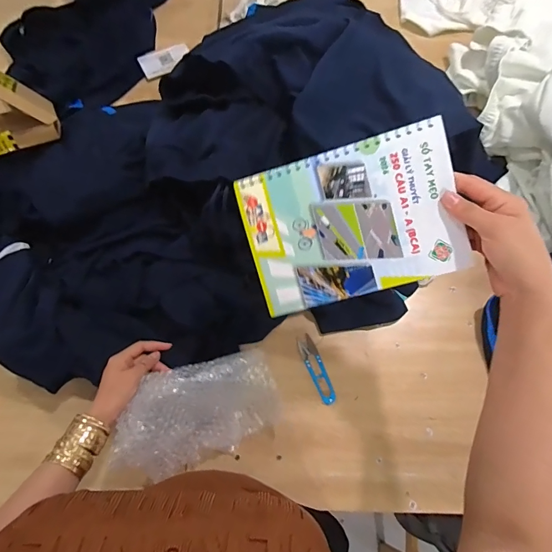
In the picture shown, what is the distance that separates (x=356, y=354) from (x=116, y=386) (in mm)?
382

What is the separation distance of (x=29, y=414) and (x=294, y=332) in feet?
1.56

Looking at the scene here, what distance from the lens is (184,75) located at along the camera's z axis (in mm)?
540

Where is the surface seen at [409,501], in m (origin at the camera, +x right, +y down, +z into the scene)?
(0.201, 0.338, 0.568)

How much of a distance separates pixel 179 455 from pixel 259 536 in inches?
13.55

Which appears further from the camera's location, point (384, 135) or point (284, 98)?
point (284, 98)

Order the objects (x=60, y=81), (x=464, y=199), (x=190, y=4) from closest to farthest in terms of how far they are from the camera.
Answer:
(x=464, y=199) → (x=60, y=81) → (x=190, y=4)

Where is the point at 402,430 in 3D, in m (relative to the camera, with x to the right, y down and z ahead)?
(0.200, 0.244, 0.599)

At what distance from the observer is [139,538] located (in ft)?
0.80

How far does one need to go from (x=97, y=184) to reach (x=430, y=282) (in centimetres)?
58.4

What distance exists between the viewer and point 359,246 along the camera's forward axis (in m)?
0.38

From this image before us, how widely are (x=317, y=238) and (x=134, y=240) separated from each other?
13.06 inches

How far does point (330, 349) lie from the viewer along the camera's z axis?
2.131ft

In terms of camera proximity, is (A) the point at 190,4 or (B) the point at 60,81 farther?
(A) the point at 190,4

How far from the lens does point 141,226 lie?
1.945 feet

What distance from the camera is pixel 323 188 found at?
0.37 meters

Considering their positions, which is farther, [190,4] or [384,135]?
[190,4]

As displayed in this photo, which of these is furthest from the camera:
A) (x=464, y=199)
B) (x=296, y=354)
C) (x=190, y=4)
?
(x=190, y=4)

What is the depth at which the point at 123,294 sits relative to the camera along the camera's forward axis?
22.58 inches

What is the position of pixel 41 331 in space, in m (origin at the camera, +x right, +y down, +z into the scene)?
(-0.341, 0.081, 0.551)

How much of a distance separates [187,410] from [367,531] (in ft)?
3.41

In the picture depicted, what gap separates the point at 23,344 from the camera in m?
0.55

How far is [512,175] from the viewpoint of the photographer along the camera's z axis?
72.6 cm
